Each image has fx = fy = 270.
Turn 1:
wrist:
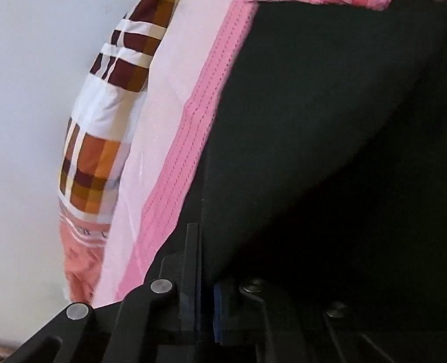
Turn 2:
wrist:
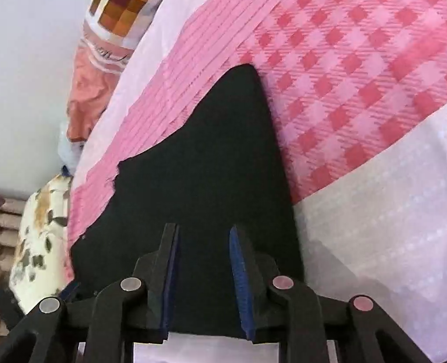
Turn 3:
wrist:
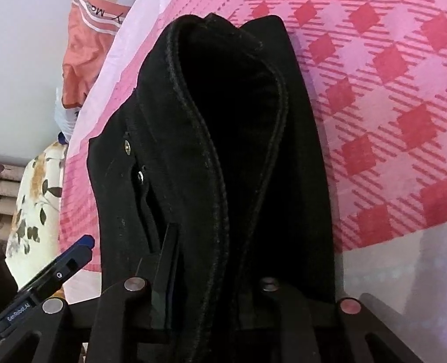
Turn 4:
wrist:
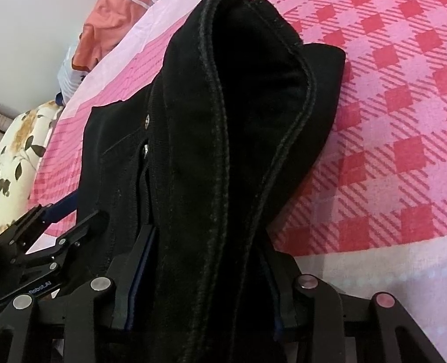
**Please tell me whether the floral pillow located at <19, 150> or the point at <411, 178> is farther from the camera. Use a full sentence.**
For the floral pillow located at <19, 150> versus the point at <411, 178>, the deeper object is the floral pillow located at <19, 150>.

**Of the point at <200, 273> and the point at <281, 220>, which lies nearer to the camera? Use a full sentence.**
Out of the point at <200, 273> and the point at <281, 220>, closest to the camera is the point at <200, 273>.

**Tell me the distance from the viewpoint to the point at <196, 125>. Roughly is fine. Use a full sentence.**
Looking through the camera, the point at <196, 125> is about 0.08 m away.

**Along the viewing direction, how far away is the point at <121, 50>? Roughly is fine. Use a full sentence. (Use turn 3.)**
The point at <121, 50> appears at a camera distance of 0.41 m.

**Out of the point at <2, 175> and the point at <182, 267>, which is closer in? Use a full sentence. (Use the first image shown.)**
Looking at the point at <2, 175> and the point at <182, 267>, the camera sits closer to the point at <182, 267>.

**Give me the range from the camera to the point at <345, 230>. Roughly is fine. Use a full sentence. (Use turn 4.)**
The point at <345, 230> lies at roughly 0.10 m from the camera.

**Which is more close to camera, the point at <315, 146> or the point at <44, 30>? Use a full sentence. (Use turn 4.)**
Weighing the point at <315, 146> against the point at <44, 30> for camera distance, the nearer is the point at <315, 146>.

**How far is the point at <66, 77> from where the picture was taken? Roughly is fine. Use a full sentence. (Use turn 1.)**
The point at <66, 77> has a depth from the camera of 0.49 m.

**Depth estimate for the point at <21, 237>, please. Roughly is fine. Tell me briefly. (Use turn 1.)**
The point at <21, 237> is at a depth of 0.64 m.

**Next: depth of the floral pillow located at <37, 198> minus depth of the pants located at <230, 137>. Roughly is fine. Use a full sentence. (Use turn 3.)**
How much farther the floral pillow located at <37, 198> is than the pants located at <230, 137> from the camera: 0.65 m.

